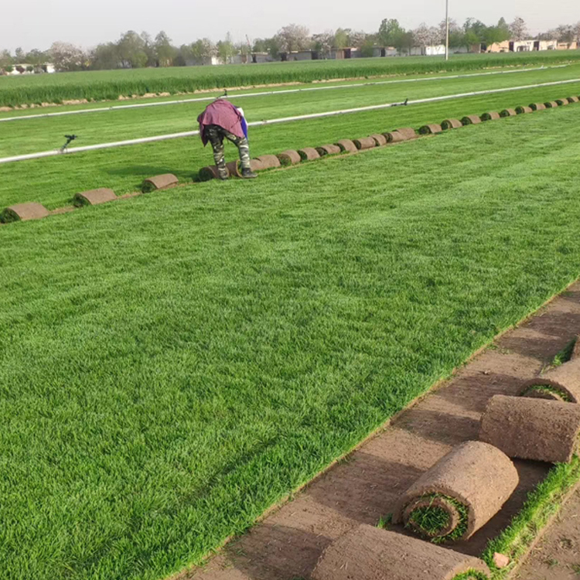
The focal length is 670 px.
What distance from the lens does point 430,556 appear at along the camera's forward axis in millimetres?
2795

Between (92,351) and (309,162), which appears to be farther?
(309,162)

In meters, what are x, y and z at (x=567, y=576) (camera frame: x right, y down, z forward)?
(1.26, 1.30, 3.04)

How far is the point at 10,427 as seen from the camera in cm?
446

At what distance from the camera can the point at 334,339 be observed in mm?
5582

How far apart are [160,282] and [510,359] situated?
3.78 metres

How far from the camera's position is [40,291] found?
7.18m

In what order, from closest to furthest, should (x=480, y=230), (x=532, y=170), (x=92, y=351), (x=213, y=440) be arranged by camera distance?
(x=213, y=440), (x=92, y=351), (x=480, y=230), (x=532, y=170)

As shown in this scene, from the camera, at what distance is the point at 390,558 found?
280 cm

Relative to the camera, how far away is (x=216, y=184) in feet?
42.1

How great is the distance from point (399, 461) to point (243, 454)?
0.93 meters

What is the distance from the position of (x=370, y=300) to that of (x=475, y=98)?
26819 mm

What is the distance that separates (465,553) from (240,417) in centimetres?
173

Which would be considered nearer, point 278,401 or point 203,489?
point 203,489

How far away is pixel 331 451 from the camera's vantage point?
13.1 feet

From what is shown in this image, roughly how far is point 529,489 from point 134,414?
2.52m

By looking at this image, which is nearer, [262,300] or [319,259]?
[262,300]

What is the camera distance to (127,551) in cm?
325

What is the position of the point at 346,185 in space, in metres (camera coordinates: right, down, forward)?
(1.02, -1.88, 12.16)

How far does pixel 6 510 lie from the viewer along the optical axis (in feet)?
11.9

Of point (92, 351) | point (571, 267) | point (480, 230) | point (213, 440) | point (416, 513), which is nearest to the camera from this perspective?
point (416, 513)

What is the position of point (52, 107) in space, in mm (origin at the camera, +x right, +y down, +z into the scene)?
(-13746, -10562, 38938)

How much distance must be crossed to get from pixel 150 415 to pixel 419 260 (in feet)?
13.3
